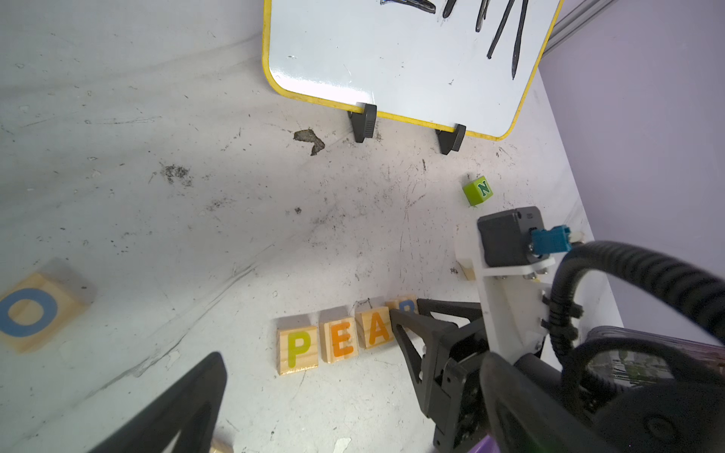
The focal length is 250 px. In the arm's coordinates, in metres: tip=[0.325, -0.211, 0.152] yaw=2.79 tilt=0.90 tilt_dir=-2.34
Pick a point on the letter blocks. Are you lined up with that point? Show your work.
Letter blocks: at (340, 341)
Spot straight below the gripper: (285, 342)
Error right in the image ≈ 0.047 m
Error up in the image ≈ -0.002 m
Image right, in the arm's axes = (cos(yaw), sin(yaw)) = (cos(2.79), sin(2.79)) = (-0.939, 0.344)
Image up, in the arm's axes = (-sin(yaw), cos(yaw)) = (-0.344, -0.939)
Move = error right × image right + error up × image up = 0.047 × (-0.939, 0.344) + (-0.002) × (-0.344, -0.939) = (-0.043, 0.018) m
Target = tip + move = (0.325, -0.211) + (-0.043, 0.018) = (0.282, -0.193) m
Length of the move = √((-0.043)² + 0.018²) = 0.047 m
Lined up (within 0.02 m)? 0.047 ≥ 0.02, so no
